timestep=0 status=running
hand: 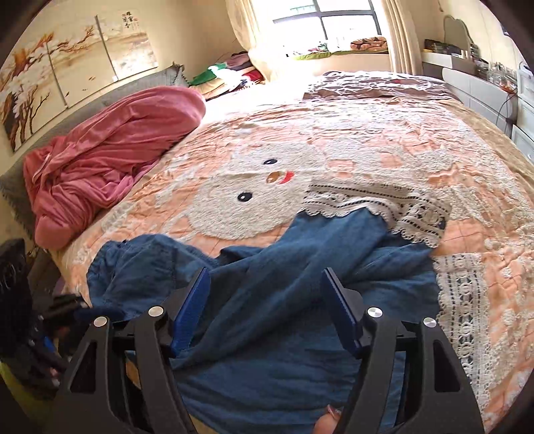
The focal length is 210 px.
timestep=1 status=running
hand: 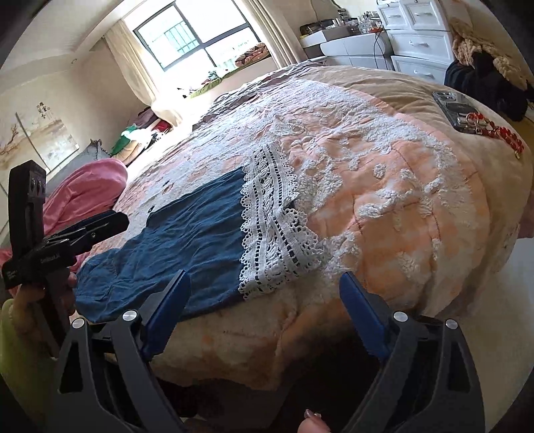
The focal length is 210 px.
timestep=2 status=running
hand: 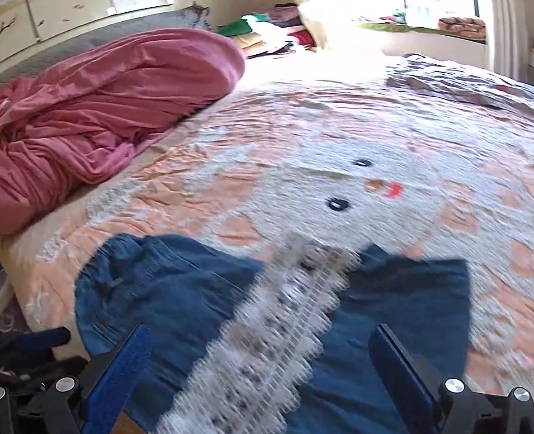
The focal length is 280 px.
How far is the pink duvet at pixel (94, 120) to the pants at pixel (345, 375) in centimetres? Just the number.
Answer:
76.7
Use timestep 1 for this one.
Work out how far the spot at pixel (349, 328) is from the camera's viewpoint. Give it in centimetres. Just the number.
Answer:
12.5
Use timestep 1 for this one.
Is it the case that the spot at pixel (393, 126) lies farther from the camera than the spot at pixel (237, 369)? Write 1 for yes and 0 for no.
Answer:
1
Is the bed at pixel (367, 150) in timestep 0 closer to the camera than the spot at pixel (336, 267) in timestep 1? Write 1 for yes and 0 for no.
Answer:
0
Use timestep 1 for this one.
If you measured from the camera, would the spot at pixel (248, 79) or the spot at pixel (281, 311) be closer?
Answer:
spot at pixel (281, 311)
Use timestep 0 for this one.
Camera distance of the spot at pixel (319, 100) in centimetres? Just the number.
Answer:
68.4
